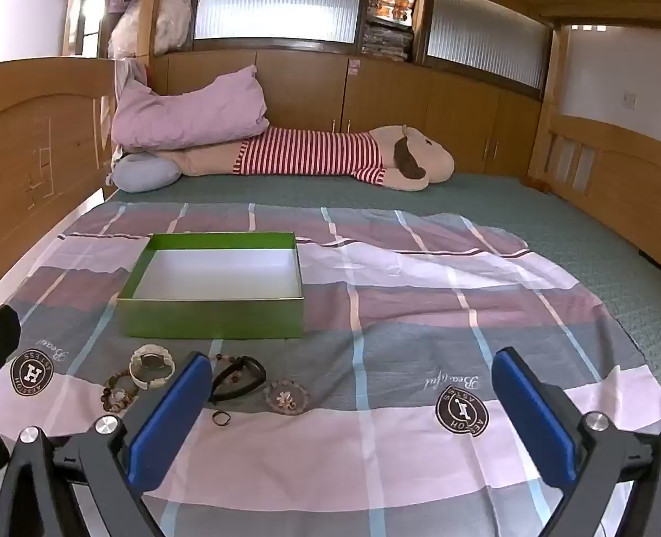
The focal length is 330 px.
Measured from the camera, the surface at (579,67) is 108.4 cm away.
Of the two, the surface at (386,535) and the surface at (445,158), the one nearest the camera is the surface at (386,535).
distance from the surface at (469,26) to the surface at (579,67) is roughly 61.3 cm
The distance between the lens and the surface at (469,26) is 116.0 cm.
